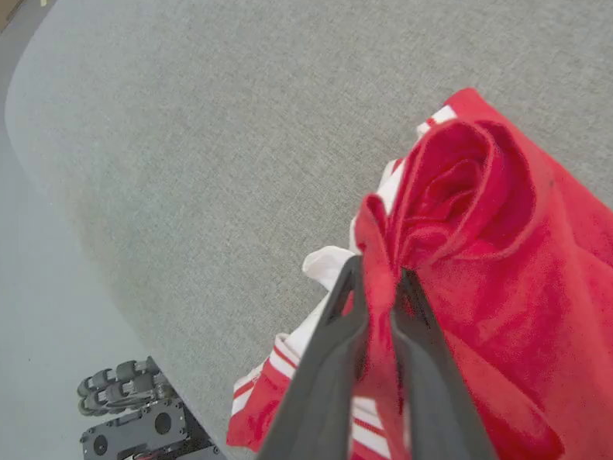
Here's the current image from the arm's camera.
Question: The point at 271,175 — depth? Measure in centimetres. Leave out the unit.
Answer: 21.3

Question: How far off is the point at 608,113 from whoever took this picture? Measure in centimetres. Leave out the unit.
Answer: 13.8

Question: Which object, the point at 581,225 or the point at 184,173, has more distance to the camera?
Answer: point at 184,173

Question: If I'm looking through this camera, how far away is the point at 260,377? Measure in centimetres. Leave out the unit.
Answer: 18.3

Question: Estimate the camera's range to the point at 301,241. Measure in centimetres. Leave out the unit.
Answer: 19.7

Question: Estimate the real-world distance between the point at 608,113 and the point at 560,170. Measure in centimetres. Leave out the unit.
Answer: 3.3

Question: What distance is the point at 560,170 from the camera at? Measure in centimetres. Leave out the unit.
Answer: 13.7

